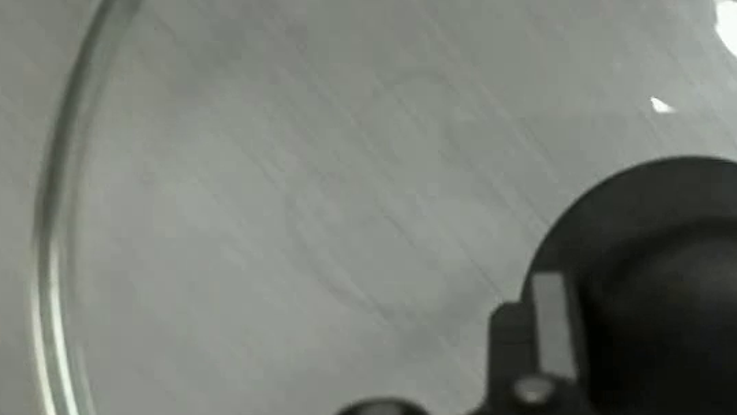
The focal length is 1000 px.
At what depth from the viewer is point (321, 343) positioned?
1.170ft

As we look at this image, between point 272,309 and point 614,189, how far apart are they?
0.20m

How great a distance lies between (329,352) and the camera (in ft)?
1.17

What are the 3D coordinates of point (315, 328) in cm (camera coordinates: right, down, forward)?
(-1.7, 4.2, 35.6)

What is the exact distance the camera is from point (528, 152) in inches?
13.09

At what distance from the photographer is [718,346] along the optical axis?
0.15m

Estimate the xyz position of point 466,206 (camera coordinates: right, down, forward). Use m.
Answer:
(0.034, 0.000, 0.340)

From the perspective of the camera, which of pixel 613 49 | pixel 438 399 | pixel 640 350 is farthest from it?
pixel 438 399

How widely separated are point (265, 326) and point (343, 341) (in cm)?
2.7

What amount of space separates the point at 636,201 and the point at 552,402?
53 mm

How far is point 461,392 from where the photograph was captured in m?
0.36

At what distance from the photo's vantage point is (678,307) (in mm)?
149

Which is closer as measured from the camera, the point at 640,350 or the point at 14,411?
the point at 640,350

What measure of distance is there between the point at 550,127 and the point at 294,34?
8.9 cm

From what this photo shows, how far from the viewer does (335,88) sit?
0.34 m

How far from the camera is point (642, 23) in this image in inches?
12.52

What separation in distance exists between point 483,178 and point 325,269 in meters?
0.06

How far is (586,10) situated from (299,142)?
10.4 cm

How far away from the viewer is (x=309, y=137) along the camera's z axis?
13.39 inches

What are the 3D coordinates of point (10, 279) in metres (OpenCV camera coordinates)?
(-0.118, 0.024, 0.361)

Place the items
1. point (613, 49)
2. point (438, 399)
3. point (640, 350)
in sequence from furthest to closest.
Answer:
point (438, 399) → point (613, 49) → point (640, 350)

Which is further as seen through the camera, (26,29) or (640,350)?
(26,29)
